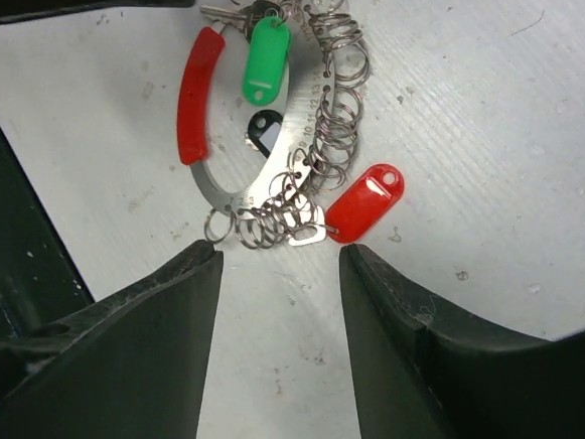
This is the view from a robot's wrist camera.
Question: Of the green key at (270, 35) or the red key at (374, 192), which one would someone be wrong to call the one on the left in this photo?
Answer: the red key

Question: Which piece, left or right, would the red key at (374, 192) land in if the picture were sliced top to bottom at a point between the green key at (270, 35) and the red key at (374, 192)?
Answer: right

